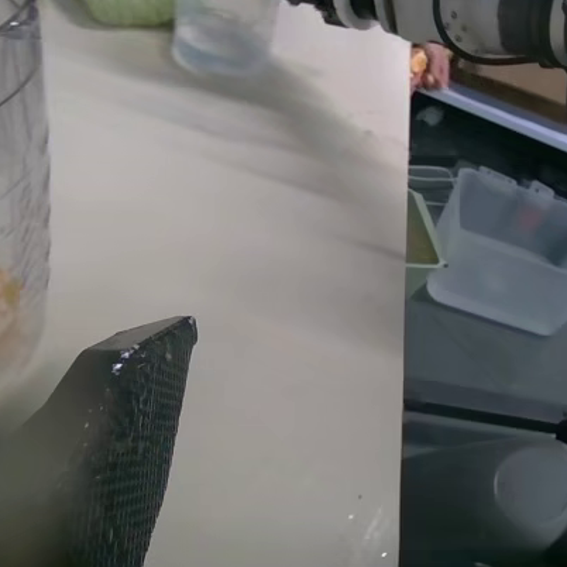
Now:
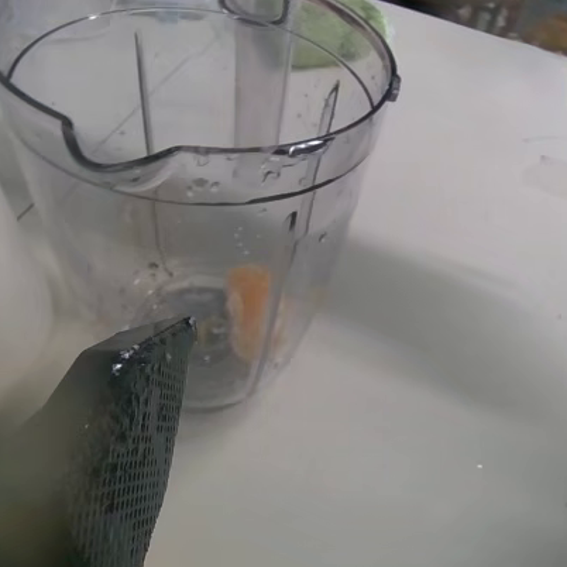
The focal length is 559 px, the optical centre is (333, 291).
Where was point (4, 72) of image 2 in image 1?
out of view
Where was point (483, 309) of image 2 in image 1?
[288, 292]
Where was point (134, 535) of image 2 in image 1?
on the gripper
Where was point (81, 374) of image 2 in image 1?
on the gripper
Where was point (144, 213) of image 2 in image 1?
out of view
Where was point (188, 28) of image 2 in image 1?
out of view
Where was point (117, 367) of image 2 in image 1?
on the gripper
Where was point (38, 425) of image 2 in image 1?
on the gripper
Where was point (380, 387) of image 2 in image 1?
hidden
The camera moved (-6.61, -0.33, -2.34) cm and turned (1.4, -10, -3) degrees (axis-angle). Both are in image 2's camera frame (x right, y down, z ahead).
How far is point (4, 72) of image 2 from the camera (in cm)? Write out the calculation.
In image 1: out of view, so can't triangulate
Depth by eye ~ 17.0 cm
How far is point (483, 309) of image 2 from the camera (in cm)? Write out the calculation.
In image 1: (288, 292)
Lens distortion: small
With the camera's turn undone = (288, 292) rotated by (-1.4, 10, 3) degrees = (385, 306)
Disparity in x = 385 - 483 = -98 px
Pixels from centre = 385 - 333 = 52 px
Depth = (focal length * move right - pixels from centre * move ahead) / disparity = (559 * (-6.61) - 52 * (-2.34)) / (-98) = (-3694.99 - (-121.68)) / (-98) = -3573.31 / (-98) = 36.5 cm
